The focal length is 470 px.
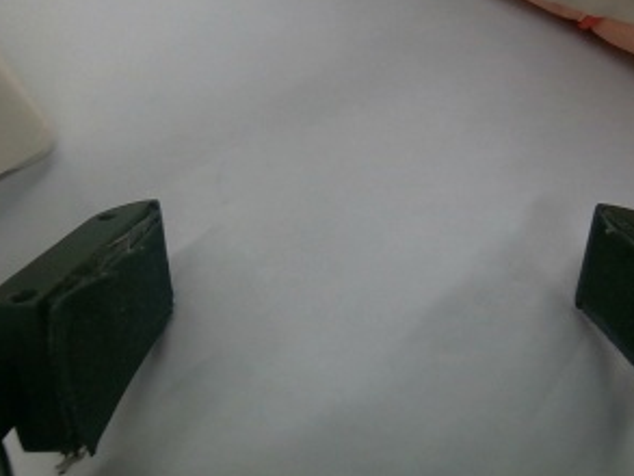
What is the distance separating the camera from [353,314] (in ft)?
0.325

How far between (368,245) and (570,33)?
0.308 ft

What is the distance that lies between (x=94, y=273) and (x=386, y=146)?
6.9cm

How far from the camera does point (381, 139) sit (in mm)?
109

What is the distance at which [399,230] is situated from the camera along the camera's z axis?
0.349 ft

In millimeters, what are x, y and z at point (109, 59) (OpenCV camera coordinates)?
(-54, -46, 123)

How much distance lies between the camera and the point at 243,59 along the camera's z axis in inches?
4.77

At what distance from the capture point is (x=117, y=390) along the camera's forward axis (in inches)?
2.79

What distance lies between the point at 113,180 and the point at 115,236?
1.43 inches

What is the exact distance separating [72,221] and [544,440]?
0.105 metres

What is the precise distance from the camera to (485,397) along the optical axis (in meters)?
0.093

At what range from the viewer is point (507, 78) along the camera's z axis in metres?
0.126

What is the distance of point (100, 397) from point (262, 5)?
4.46 inches

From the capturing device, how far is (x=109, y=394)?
0.068 meters

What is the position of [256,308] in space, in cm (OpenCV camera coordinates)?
(-1.2, 1.4, 9.6)

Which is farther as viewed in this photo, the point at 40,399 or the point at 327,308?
the point at 327,308

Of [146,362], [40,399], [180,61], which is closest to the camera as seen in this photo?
[40,399]

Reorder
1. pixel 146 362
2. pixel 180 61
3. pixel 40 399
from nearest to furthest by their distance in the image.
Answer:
pixel 40 399, pixel 146 362, pixel 180 61

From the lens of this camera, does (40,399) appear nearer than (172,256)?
Yes

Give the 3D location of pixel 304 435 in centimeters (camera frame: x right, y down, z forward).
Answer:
(-0.2, 3.7, 8.8)

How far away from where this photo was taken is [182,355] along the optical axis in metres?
0.088

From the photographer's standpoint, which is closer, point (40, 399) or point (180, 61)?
point (40, 399)

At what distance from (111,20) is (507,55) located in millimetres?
111
